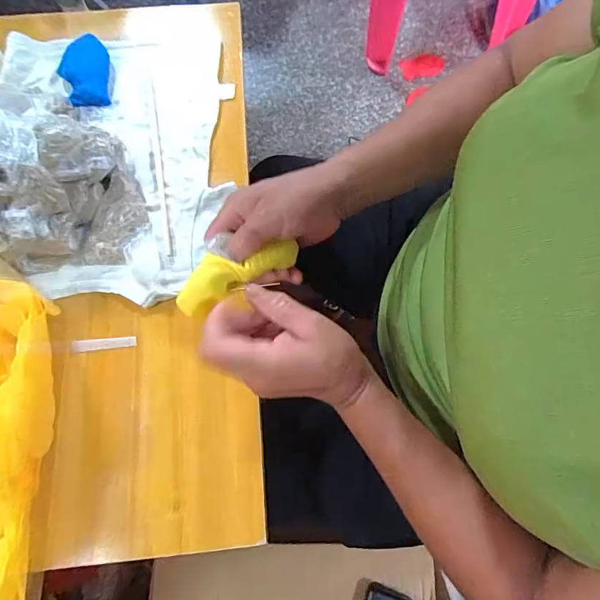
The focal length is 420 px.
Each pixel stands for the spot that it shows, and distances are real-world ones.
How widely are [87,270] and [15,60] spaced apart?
271 mm

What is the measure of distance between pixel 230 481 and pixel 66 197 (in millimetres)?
304

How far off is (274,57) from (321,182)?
969 millimetres

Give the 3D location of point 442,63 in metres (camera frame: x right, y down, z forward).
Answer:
(0.373, -0.619, 1.059)

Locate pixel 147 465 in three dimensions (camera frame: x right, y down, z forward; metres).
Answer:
(-0.135, 0.147, 0.378)

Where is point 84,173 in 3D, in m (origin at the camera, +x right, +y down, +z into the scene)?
(-0.204, -0.120, 0.403)

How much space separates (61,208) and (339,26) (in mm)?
1041

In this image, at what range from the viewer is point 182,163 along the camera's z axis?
45.0 centimetres

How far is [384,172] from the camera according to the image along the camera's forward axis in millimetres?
338

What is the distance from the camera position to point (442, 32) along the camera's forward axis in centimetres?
109.1

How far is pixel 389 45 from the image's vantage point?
102.6 centimetres

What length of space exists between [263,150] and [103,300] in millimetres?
725

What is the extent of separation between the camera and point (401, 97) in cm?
104.5

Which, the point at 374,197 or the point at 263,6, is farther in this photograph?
the point at 263,6

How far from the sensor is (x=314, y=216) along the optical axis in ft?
1.066

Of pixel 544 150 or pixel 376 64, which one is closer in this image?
pixel 544 150

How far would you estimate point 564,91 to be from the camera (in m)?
0.209

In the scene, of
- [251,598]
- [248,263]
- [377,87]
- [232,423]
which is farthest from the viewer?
[377,87]

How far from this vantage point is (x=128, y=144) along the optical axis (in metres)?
0.458

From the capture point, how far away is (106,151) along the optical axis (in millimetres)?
406

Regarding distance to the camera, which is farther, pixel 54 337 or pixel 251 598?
pixel 251 598

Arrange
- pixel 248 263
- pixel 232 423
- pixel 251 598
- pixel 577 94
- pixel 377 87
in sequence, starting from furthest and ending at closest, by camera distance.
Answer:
pixel 377 87 > pixel 251 598 > pixel 232 423 > pixel 248 263 > pixel 577 94

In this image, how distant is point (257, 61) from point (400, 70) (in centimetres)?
37.9
